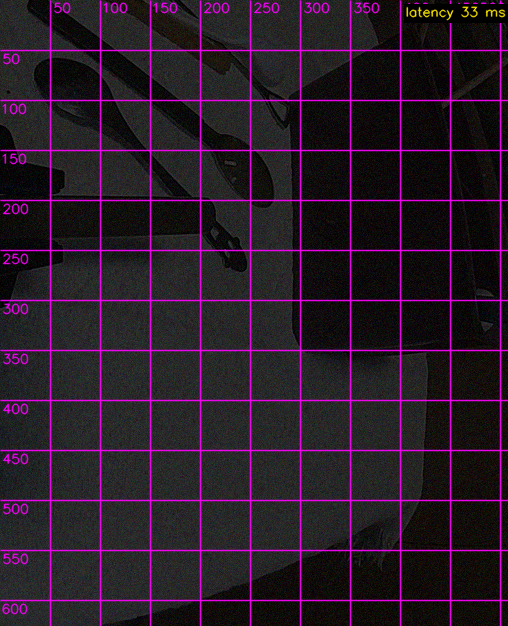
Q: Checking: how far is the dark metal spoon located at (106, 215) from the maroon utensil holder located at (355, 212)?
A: 153 mm.
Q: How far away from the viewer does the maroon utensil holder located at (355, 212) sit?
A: 236 mm.
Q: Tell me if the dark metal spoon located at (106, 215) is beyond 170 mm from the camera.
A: No.
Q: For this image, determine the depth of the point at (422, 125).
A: 211 mm.
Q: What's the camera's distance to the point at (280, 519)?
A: 231 mm.
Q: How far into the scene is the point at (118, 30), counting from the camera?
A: 180 mm.
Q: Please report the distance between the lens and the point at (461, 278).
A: 190 mm.
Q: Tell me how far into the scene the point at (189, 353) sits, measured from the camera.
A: 194 mm.
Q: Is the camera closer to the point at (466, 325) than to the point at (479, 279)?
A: Yes.
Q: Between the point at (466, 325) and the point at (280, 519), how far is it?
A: 137 mm.
